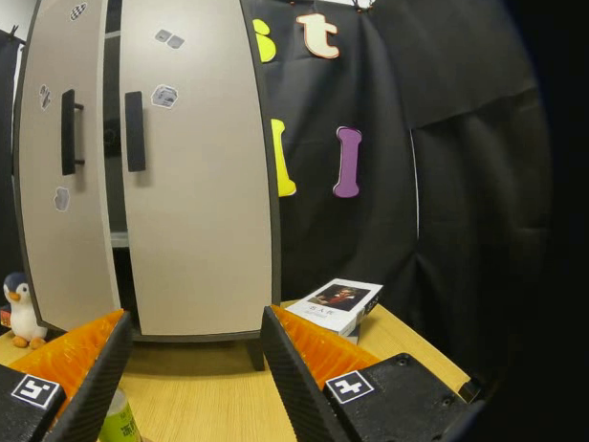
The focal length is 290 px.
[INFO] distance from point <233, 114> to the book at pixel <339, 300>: 48 cm
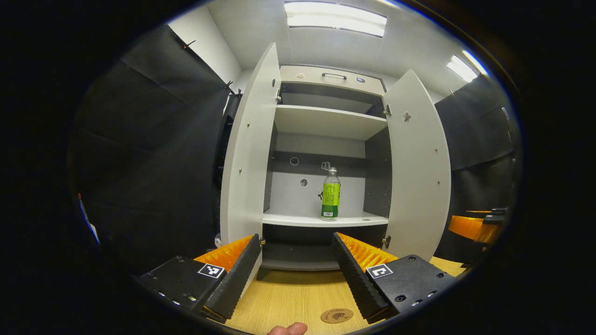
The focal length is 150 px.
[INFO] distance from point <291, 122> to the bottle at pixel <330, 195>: 37 cm
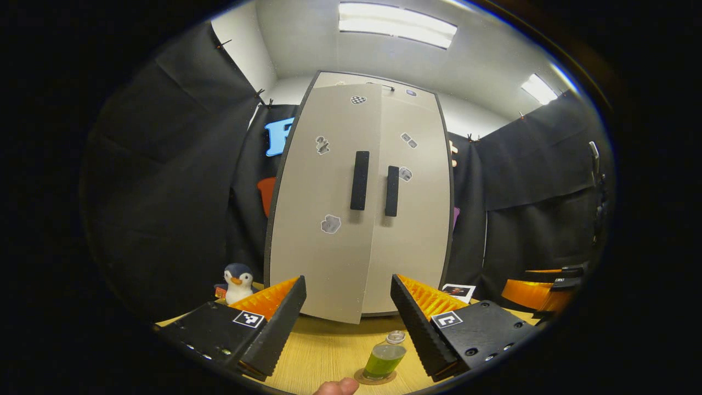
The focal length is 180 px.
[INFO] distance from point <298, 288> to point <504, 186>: 66 cm
